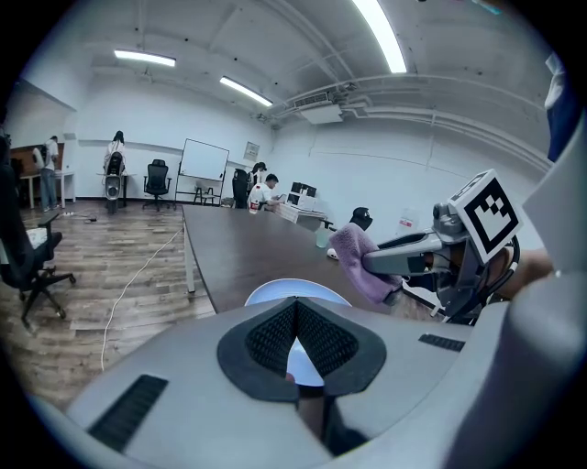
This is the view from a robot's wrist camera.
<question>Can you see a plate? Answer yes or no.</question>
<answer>yes</answer>
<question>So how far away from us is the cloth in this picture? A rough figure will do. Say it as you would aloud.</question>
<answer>seventeen centimetres</answer>
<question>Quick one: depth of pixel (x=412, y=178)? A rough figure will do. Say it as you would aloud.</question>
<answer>one hundred ninety-five centimetres</answer>
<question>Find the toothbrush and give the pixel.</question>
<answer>not in frame</answer>
